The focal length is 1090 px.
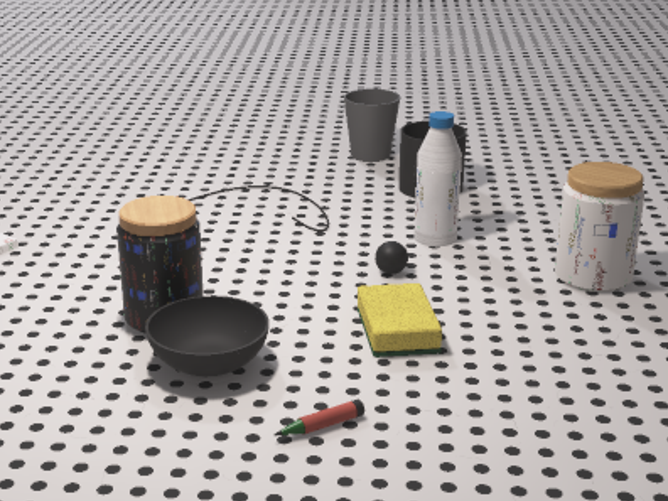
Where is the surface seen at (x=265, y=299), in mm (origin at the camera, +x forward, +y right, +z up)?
(1251, -79, -56)

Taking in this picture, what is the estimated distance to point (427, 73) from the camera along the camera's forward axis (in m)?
2.119

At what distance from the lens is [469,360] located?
113.1 cm

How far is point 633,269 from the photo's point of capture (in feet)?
4.203

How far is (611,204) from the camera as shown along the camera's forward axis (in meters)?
1.223

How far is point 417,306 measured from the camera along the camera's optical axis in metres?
1.175

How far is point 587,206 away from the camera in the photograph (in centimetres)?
123.2

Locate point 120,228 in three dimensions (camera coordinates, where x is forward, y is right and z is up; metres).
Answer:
(1.144, -0.226, 0.023)

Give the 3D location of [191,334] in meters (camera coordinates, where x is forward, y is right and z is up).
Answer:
(1.150, -0.152, -0.090)

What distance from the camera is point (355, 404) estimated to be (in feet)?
3.358

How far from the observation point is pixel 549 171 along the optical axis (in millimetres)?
1634

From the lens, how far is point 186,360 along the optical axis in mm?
1051
